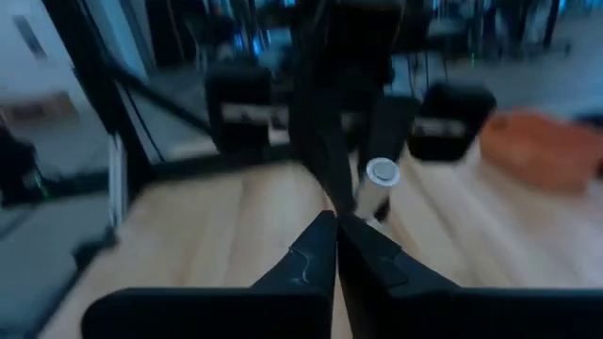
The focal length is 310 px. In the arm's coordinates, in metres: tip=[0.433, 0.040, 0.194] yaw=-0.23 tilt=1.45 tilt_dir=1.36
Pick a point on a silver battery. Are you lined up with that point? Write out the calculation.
Silver battery: pixel (382, 178)
Going straight down, the gripper lands: below the image
Gap right in the image ≈ 0.024 m
Gap up in the image ≈ 0.031 m
Image right, in the arm's axes = (cos(yaw), sin(yaw)) = (cos(-0.23), sin(-0.23)) = (0.974, -0.228)
Image up, in the arm's axes = (-sin(yaw), cos(yaw)) = (0.228, 0.974)
Move = gap right · image right + gap up · image up = 0.024 · (0.974, -0.228) + 0.031 · (0.228, 0.974) = (0.030, 0.025) m
Goal = tip + move = (0.433, 0.040) + (0.030, 0.025) = (0.463, 0.065) m
Length of the move = √(0.030² + 0.025²) = 0.039 m
Lined up (within 0.02 m)? 0.039 ≥ 0.02, so no
